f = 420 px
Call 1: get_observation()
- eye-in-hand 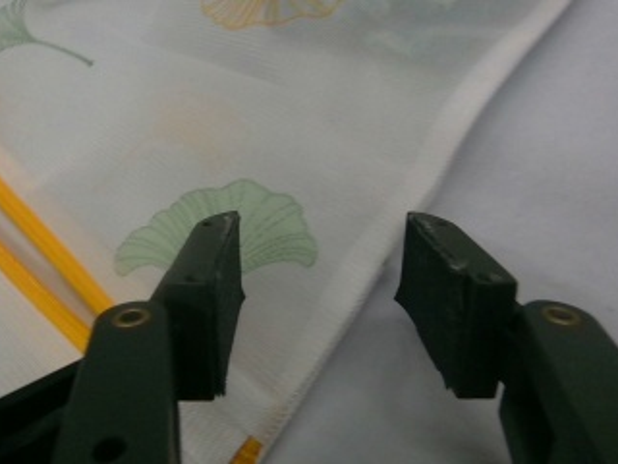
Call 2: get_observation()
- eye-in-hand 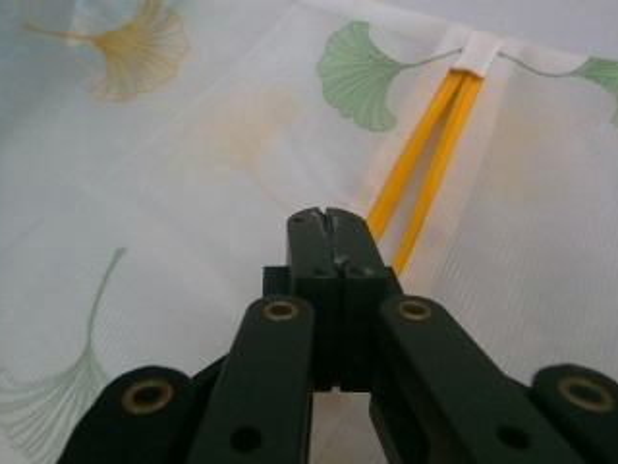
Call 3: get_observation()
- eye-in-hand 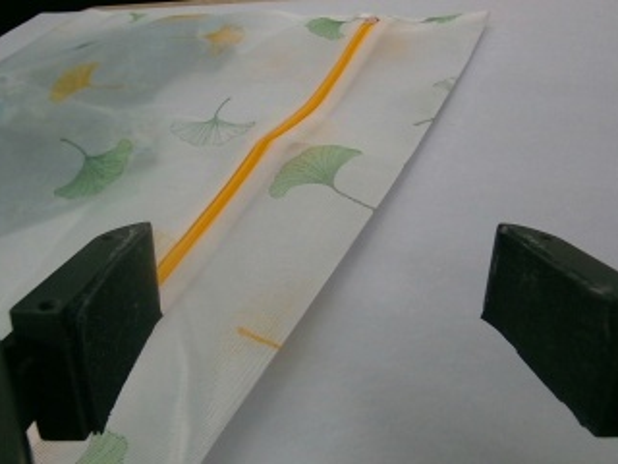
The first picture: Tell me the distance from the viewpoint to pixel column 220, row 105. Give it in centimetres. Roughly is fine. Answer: Around 18 cm
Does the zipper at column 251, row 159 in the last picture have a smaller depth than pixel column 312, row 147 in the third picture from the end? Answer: No
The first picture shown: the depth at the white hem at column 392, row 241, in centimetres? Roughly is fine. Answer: Around 12 cm
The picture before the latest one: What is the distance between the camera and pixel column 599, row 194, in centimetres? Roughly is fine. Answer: Around 14 cm
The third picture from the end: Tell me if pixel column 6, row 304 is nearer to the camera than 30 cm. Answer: Yes
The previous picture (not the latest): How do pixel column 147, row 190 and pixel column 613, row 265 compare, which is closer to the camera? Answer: Pixel column 613, row 265
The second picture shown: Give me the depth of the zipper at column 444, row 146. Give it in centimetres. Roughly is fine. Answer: Around 15 cm
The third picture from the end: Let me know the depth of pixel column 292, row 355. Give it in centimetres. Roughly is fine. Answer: Around 11 cm
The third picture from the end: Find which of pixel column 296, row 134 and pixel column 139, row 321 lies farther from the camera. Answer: Pixel column 296, row 134
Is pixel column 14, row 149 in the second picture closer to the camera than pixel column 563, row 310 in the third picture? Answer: No
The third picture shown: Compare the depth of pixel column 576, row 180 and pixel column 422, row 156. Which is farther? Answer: Pixel column 422, row 156
